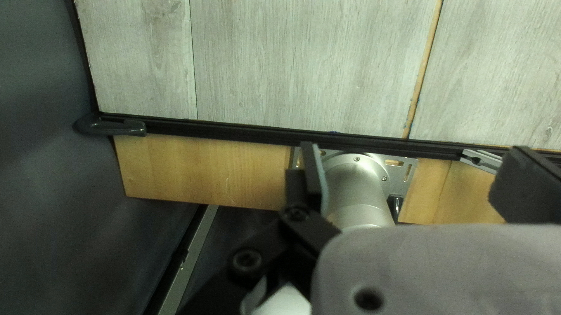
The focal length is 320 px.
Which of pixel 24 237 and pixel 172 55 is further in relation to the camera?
pixel 172 55

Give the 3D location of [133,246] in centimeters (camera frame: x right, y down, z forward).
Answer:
(-26.1, 16.0, 56.9)

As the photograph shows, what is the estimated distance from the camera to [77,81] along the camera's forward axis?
45.7 centimetres

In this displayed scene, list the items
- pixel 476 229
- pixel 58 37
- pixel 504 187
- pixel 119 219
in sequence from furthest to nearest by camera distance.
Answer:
pixel 119 219 → pixel 58 37 → pixel 504 187 → pixel 476 229

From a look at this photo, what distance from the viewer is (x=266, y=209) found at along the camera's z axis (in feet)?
1.79

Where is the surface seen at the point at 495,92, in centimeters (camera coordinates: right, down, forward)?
(28.8, -8.7, 41.7)

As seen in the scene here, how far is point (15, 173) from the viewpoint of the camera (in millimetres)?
363

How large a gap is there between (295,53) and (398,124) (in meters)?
0.18

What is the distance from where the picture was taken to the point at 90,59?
452mm

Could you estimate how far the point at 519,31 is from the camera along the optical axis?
381 mm

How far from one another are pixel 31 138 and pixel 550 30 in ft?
2.11

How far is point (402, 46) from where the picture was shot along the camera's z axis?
15.87 inches

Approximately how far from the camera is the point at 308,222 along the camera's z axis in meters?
0.10

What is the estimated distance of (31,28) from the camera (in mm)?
387

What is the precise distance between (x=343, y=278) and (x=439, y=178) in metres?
0.48

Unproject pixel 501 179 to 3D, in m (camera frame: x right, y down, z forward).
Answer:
(0.102, 0.010, 0.144)

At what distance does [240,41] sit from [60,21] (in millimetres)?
246

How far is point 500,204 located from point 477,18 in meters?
0.33

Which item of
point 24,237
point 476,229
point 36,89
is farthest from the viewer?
point 36,89

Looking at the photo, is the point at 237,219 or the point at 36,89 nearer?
the point at 36,89

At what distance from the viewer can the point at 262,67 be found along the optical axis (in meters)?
0.43

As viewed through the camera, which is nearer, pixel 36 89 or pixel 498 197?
pixel 498 197

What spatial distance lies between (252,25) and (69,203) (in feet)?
1.15
